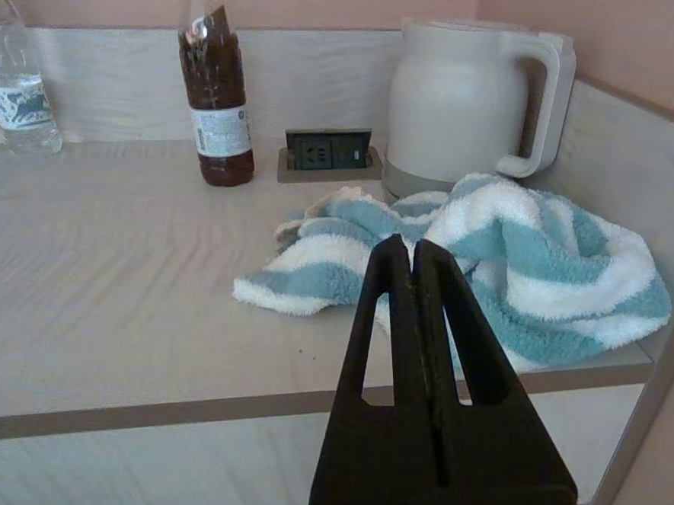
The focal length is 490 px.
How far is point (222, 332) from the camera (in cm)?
36.5
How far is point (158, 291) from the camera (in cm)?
40.9
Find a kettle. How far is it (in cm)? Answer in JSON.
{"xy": [460, 94], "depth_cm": 45.2}
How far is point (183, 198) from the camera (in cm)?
56.4
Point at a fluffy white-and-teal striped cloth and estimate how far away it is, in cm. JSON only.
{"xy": [558, 267], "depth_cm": 28.7}
